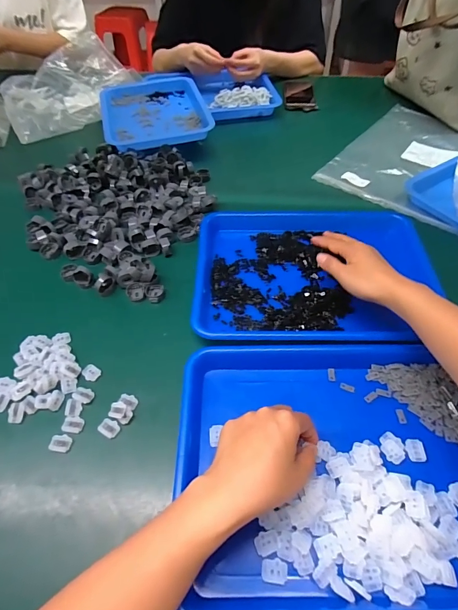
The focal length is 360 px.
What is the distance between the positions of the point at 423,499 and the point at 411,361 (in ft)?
0.49

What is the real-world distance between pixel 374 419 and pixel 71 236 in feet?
1.62

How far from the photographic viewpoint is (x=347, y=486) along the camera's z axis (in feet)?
1.11

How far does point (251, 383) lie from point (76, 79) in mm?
893

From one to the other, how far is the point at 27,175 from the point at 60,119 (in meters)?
0.23

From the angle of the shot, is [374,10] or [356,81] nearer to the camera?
[356,81]

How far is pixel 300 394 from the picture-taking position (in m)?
0.41

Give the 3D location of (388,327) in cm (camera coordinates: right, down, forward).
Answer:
(19.9, 2.8, 45.0)

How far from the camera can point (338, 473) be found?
1.134 ft

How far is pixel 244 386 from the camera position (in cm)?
42.4

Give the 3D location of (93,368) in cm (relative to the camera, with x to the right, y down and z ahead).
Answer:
(-16.3, 7.7, 43.4)

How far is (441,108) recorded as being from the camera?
775 mm

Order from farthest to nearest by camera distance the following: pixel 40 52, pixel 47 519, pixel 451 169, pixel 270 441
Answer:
pixel 40 52 → pixel 451 169 → pixel 47 519 → pixel 270 441

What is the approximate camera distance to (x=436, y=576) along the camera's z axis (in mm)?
294

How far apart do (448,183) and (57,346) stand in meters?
0.69

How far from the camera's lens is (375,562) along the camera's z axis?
0.30 meters

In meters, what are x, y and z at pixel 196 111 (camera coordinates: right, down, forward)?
(-0.072, -0.425, 0.780)

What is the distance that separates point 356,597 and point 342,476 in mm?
89

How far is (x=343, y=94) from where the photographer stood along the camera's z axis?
91.1 centimetres

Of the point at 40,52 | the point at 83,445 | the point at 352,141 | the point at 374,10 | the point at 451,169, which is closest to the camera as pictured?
the point at 83,445

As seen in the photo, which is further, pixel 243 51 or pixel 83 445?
pixel 243 51

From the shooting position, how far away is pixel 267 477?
0.935ft

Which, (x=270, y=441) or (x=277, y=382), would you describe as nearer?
(x=270, y=441)
